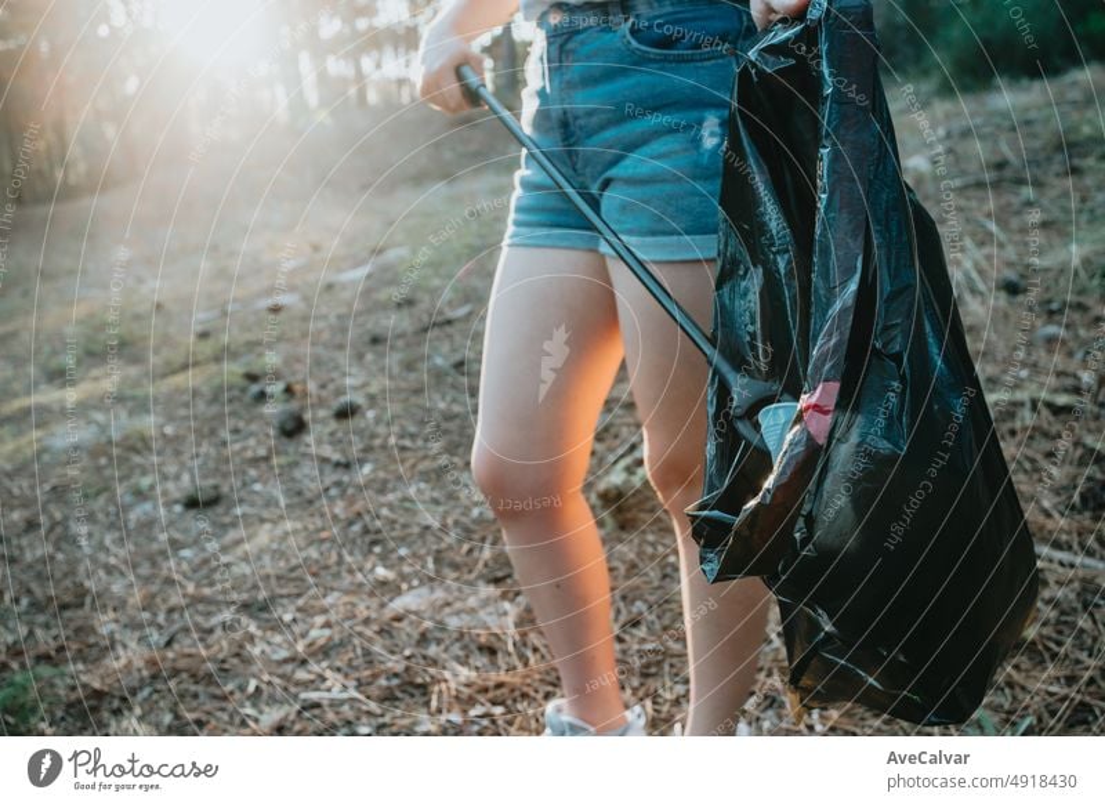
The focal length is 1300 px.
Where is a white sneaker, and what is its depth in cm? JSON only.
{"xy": [586, 730], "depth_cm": 177.9}
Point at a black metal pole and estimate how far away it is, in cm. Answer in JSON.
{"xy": [620, 249], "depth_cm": 151.8}
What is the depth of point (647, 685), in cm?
202.2
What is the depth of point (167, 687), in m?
2.081
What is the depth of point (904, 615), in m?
1.389
